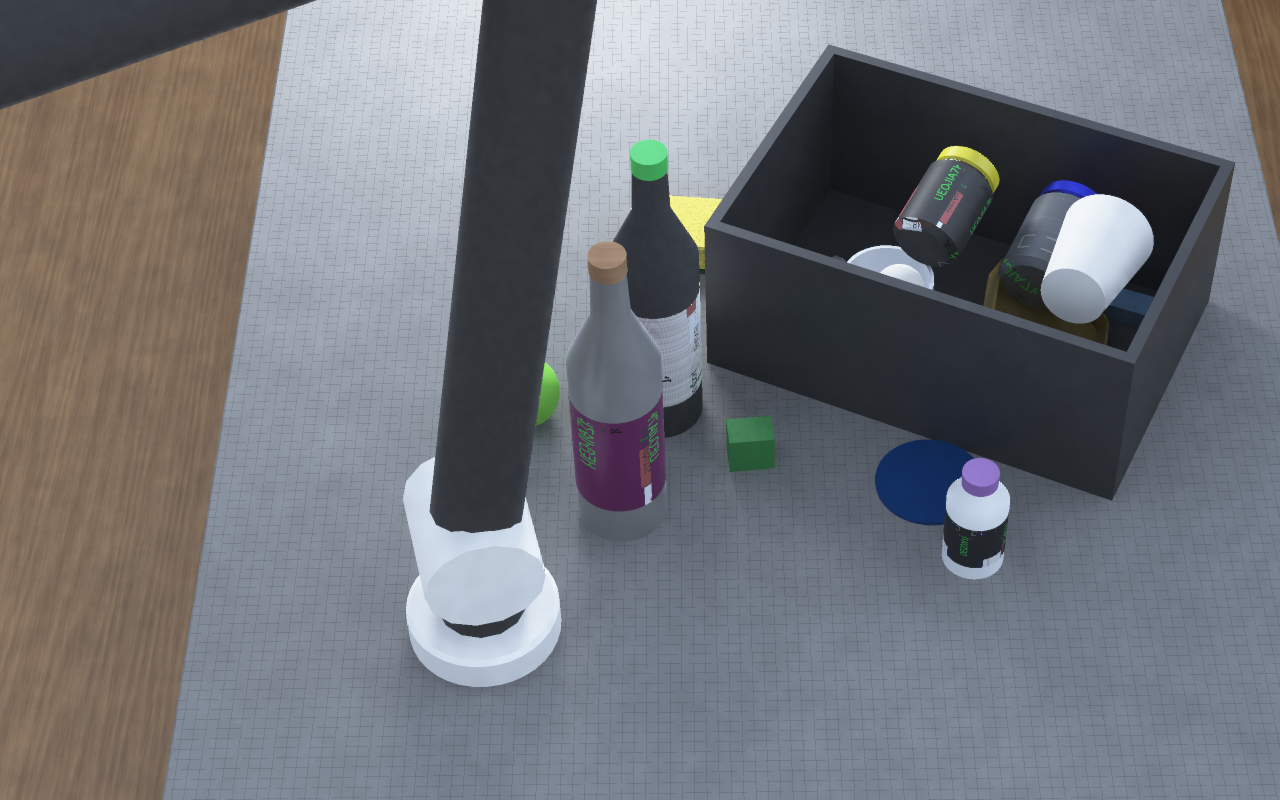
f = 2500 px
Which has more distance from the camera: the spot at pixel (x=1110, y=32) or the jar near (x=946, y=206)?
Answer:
spot at pixel (x=1110, y=32)
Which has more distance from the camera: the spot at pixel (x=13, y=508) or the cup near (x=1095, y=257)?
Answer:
spot at pixel (x=13, y=508)
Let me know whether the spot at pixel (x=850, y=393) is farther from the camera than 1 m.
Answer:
Yes.
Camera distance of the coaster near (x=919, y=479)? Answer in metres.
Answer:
2.13
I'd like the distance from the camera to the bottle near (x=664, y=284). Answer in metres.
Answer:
2.04
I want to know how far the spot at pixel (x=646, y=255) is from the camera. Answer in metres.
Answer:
2.03
